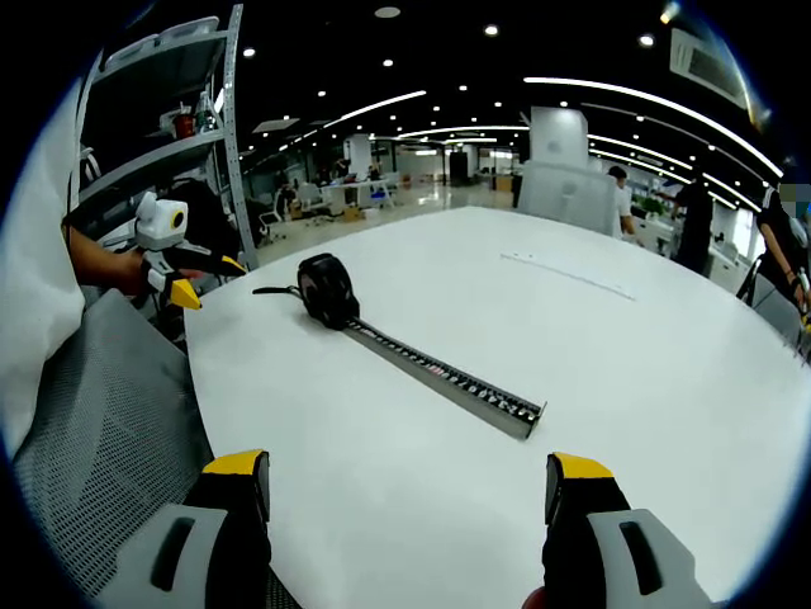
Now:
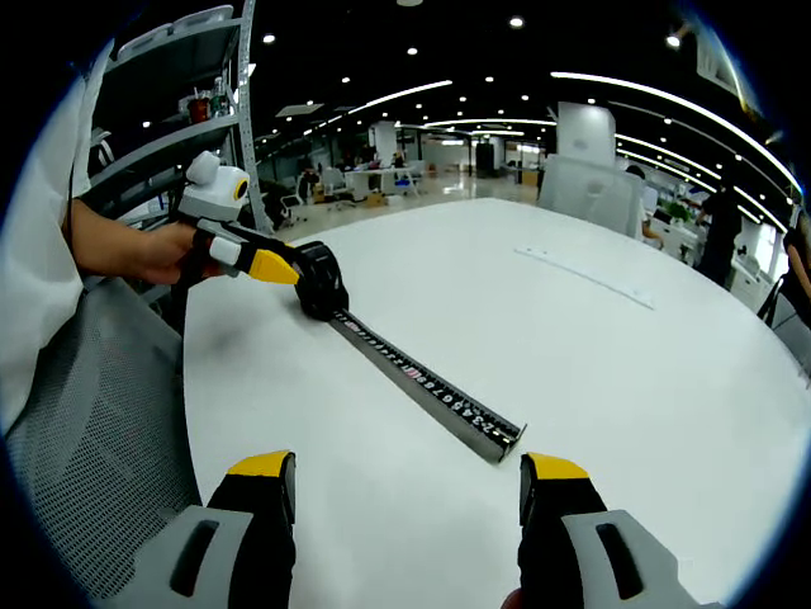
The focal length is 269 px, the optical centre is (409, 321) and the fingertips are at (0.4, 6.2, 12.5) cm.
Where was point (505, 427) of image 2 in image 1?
[528, 407]
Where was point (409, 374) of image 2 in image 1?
[433, 372]
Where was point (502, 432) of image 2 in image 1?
[527, 410]
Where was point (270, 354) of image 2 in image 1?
[284, 363]
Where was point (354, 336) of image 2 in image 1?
[371, 342]
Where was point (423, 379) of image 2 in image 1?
[447, 375]
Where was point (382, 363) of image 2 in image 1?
[403, 364]
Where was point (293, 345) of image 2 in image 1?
[307, 353]
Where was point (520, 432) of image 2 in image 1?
[541, 409]
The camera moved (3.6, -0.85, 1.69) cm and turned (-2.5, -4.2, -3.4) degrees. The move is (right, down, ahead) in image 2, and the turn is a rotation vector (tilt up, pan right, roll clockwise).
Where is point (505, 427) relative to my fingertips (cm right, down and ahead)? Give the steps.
Same point in image 1: (528, 407)
Lens distortion: too large to triangulate
Depth ≈ 16.9 cm
Right of the camera ≈ 6.7 cm
Down from the camera ≈ 7.4 cm
Offset = (right, down, depth) - fingertips = (6.7, 7.4, 16.9) - (0.4, 6.2, 12.5) = (6.3, 1.2, 4.4) cm
Would closing now pinch that exact spot? no
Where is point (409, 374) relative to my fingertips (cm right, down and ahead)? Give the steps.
Same point in image 1: (433, 372)
Lens distortion: small
With the camera's turn undone = (433, 372) rotated by (2.5, 4.2, 3.4) degrees = (450, 362)
Shift in x = 450 - 409 = 41 px
Pixels from centre = 450 - 409 = 41 px
Depth = (focal length * move right - pixels from centre * move ahead) / shift = (269 * 3.6 - 41 * 1.69) / 41 = (968.4 - 69.29) / 41 = 899.11 / 41 = 21.9 cm
Right of the camera = (x - centre x) * depth / focal length = (409 - 409) * 21.9 / 269 = 0.0 cm
Down from the camera = (y - centre y) * depth / focal length = (374 - 321) * 21.9 / 269 = 4.3 cm
Offset = (right, down, depth) - fingertips = (0.0, 4.3, 21.9) - (0.4, 6.2, 12.5) = (-0.4, -1.9, 9.4) cm
Would closing now pinch that exact spot? no
